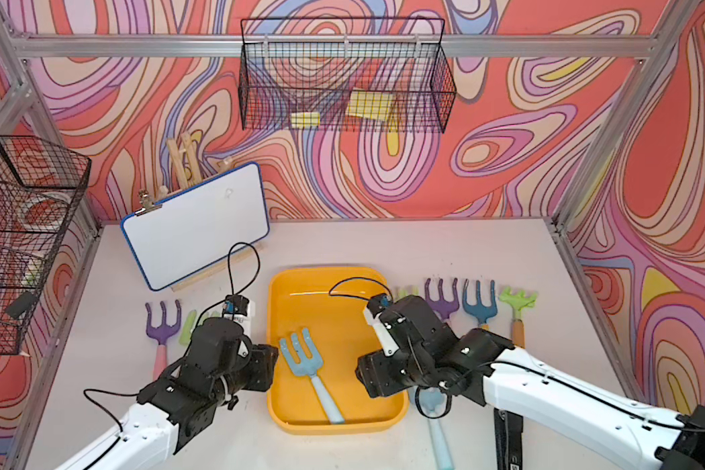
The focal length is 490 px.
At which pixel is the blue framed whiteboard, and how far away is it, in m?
(164, 238), 0.928 m
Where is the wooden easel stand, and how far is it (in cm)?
(183, 166), 92.8 cm
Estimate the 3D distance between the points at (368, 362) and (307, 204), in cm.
58.6
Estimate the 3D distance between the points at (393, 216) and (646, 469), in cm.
87.7
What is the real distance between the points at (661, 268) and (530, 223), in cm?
36.6
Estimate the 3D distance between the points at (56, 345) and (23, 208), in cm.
33.2
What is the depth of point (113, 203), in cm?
122.3
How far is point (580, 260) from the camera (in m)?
1.205
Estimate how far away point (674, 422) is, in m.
0.450
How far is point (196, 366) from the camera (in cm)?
63.8
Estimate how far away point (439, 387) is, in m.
0.598
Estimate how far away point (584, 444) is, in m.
0.497
